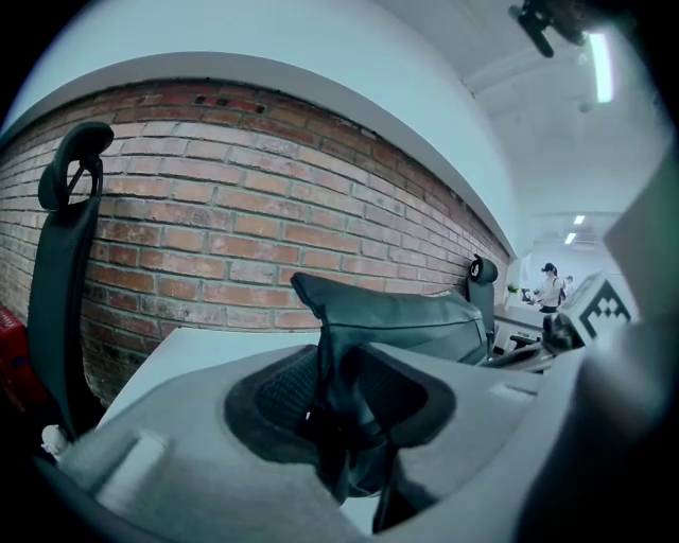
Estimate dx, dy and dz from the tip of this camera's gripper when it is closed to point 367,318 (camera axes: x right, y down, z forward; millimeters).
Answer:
(13, -16, 6)

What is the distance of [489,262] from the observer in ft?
2.71

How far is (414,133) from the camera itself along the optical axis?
0.40m

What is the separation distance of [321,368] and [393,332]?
0.202 ft

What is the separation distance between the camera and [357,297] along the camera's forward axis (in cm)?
12.4

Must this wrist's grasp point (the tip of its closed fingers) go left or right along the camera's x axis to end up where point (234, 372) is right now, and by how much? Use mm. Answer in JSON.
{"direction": "left", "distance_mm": 54}

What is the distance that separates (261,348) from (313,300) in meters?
0.36

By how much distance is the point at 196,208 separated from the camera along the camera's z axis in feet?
0.95

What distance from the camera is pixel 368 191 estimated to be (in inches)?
19.54

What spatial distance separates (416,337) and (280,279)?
0.35m

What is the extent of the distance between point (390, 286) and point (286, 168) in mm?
513

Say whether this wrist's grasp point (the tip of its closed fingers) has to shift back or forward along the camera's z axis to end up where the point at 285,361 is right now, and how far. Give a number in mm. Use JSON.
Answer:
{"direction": "back", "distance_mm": 36}

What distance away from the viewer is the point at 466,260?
0.88 m

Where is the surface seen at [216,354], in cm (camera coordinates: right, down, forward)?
(-29.3, 20.5, 29.8)

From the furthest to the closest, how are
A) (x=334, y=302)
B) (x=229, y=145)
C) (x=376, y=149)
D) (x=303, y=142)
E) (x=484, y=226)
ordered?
1. (x=484, y=226)
2. (x=376, y=149)
3. (x=303, y=142)
4. (x=229, y=145)
5. (x=334, y=302)

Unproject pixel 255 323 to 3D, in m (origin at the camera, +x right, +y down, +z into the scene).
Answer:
(-0.222, 0.145, 0.377)

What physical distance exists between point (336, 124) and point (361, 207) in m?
0.30

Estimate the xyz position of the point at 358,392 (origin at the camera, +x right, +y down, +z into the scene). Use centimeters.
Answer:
(1.3, 8.7, 9.5)

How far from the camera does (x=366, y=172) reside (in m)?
0.49

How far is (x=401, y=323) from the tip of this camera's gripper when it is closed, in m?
0.05

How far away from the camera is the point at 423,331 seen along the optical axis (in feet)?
0.44

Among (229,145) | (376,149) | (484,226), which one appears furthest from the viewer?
(484,226)

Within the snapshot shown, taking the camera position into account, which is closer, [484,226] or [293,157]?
[293,157]

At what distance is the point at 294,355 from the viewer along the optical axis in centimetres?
8.2

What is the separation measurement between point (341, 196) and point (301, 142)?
0.651 feet

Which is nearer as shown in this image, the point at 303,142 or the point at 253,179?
the point at 253,179

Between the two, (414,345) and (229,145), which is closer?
(414,345)
